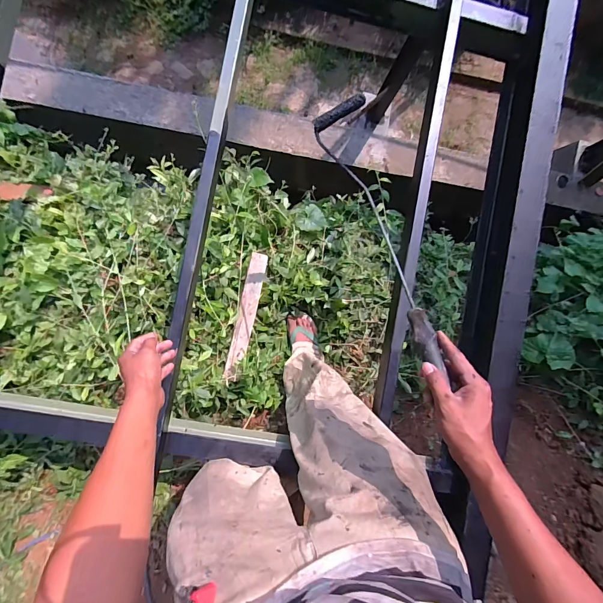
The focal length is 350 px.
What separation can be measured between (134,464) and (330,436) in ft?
1.28

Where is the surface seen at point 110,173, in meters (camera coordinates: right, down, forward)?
(-0.736, -0.494, 1.359)

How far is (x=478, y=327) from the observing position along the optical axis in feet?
3.23

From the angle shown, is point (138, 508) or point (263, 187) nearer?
point (138, 508)

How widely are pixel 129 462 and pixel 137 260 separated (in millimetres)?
719

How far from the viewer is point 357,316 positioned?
3.994 feet

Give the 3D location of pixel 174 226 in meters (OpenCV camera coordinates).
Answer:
(-0.384, -0.226, 1.068)

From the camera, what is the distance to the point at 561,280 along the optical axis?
1.29 meters

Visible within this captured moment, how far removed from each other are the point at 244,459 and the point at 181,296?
0.41 m

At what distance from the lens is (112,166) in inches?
54.35

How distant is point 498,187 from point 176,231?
94.6cm

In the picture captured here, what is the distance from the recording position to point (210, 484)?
0.72 metres

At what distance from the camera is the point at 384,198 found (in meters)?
1.41

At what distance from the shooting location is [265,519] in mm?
599

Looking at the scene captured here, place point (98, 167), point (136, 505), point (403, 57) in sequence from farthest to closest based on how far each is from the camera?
1. point (403, 57)
2. point (98, 167)
3. point (136, 505)

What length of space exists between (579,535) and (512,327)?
836 mm

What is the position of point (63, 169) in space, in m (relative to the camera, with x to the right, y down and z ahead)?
(-0.868, -0.481, 1.287)

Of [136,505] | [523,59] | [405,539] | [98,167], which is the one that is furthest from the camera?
[98,167]

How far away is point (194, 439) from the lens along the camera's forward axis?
828mm

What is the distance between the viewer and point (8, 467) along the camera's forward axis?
3.207ft

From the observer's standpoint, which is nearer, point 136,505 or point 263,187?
point 136,505

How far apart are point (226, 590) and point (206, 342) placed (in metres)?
0.69

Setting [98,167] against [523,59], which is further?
[98,167]
